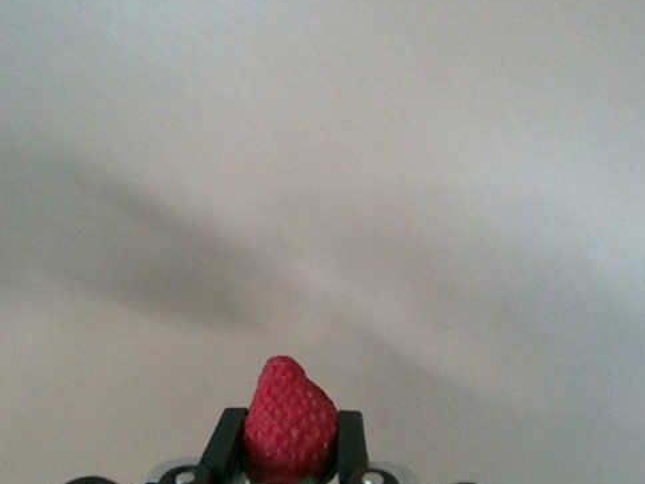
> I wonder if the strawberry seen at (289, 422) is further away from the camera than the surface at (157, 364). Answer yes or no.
No
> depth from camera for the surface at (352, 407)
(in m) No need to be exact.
0.24 metres
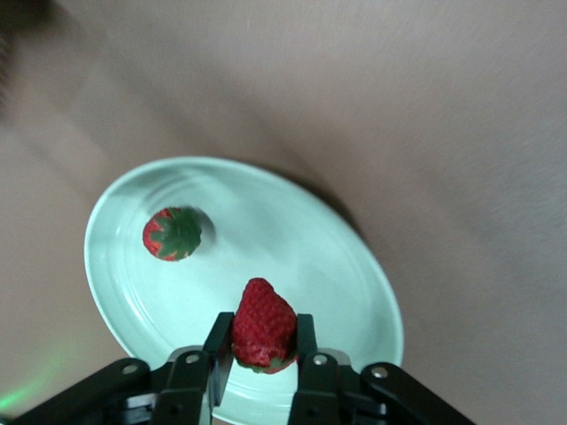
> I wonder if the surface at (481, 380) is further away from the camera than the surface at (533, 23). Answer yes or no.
Yes
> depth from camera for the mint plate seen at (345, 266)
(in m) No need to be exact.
0.19 metres
